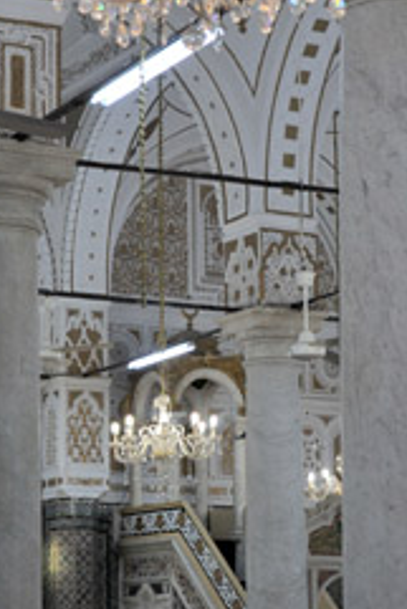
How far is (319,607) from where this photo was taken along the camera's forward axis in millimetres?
16651

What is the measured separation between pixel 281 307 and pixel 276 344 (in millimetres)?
266

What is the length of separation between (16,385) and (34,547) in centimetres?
73

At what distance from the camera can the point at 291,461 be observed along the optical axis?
11698 millimetres

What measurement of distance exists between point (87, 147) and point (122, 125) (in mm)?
376

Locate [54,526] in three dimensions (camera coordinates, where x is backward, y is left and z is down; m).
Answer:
(-15.55, 1.38, 2.06)

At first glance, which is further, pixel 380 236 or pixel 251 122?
pixel 251 122

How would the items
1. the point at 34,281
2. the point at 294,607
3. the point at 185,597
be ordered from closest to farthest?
the point at 34,281 → the point at 294,607 → the point at 185,597

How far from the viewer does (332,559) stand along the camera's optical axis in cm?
1706

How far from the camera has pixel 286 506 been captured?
11.6m

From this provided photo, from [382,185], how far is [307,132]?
7.36 metres

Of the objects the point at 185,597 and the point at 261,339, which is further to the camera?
the point at 185,597

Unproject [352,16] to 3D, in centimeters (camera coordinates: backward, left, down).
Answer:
(-485, -43, -83)

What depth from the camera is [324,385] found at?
17.4m

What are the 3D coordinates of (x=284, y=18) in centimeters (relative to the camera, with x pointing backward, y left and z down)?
(-1190, -57, -201)

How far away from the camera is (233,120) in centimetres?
1220

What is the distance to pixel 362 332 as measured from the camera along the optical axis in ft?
15.2

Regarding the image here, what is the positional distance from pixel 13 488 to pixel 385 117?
3382 mm

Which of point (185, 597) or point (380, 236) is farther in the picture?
point (185, 597)

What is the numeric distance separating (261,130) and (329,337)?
220 inches

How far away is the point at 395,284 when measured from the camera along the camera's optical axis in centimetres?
460

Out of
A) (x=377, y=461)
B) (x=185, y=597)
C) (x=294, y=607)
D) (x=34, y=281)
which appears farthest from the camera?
(x=185, y=597)

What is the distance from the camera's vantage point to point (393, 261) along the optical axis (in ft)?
15.1
